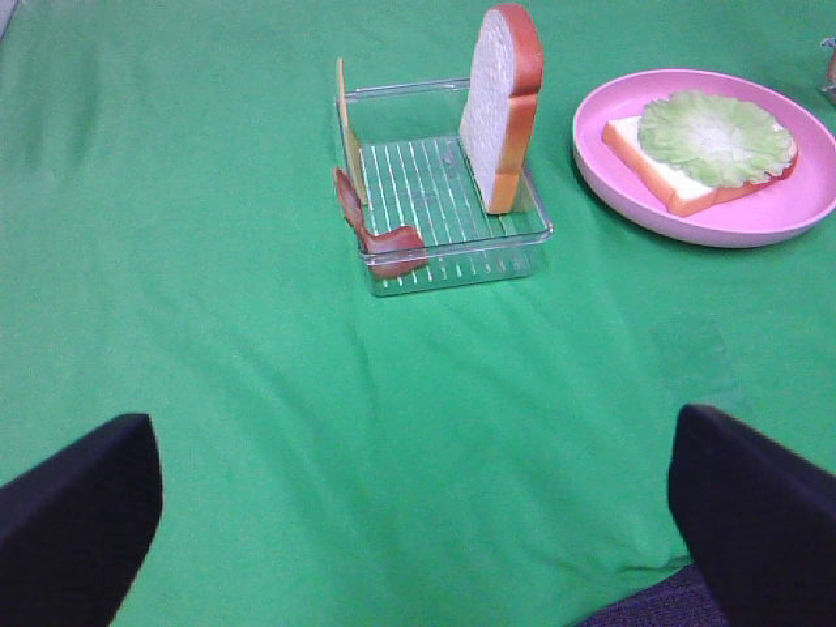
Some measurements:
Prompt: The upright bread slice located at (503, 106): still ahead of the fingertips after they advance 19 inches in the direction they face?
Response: no

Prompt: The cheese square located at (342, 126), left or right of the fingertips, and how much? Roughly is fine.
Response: 2 inches left

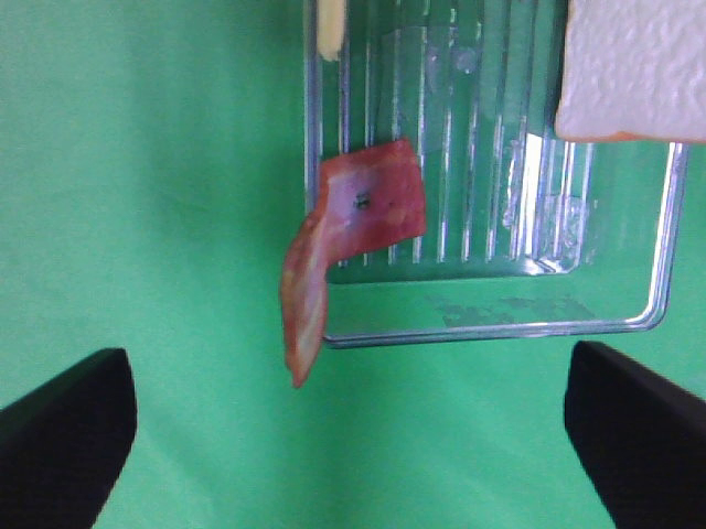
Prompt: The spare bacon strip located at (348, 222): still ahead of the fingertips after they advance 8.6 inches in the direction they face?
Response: no

